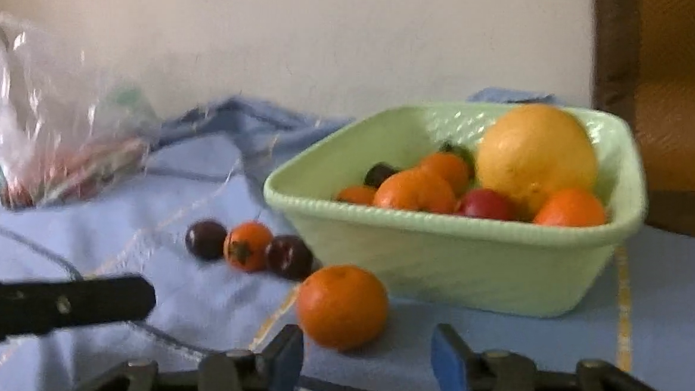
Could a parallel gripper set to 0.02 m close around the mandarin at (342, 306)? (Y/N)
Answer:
N.
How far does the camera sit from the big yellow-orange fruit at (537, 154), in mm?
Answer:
The depth is 211 mm.
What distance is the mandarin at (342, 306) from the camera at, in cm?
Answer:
17.6 cm or so.
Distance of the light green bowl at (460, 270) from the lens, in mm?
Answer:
179 mm.
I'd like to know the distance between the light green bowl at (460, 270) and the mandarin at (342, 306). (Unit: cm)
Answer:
It's about 5.0 cm.
